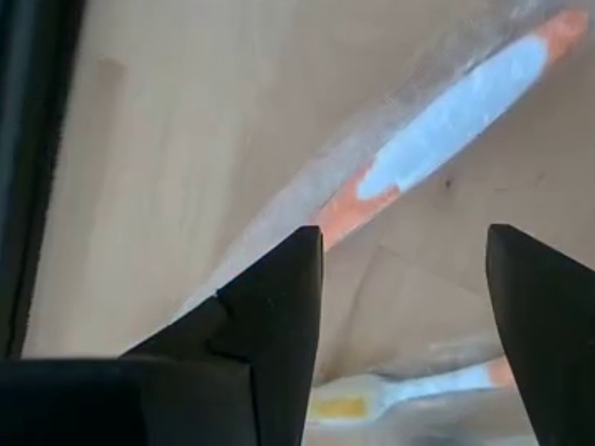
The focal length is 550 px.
forward distance from the fingertips along the approach axis to the black frame rail at (x=19, y=93): 0.061 m
side offset from the gripper to the black frame rail at (x=19, y=93): left: 0.110 m
lateral gap from the fingertips to the orange-and-white wrapped brush at (x=456, y=128): right: 0.017 m
the orange-and-white wrapped brush at (x=456, y=128) depth (from camera): 0.139 m
Up or down in image to aim the jaws at the black frame rail at (x=19, y=93): up
